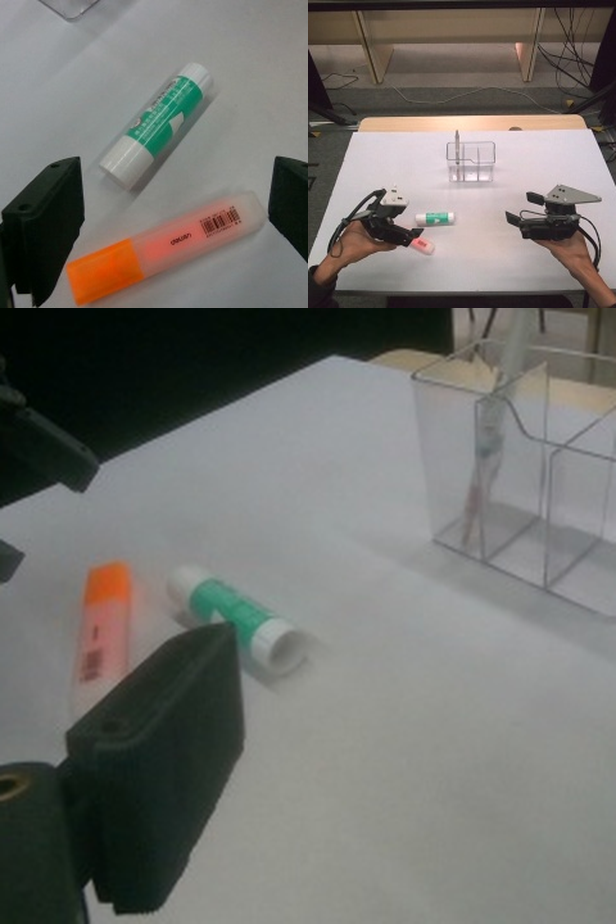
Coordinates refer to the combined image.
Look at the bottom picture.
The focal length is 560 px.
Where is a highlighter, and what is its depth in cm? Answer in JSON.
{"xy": [103, 637], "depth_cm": 29.8}
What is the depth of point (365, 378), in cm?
56.0
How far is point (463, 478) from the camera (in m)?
0.29
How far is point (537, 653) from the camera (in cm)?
26.8
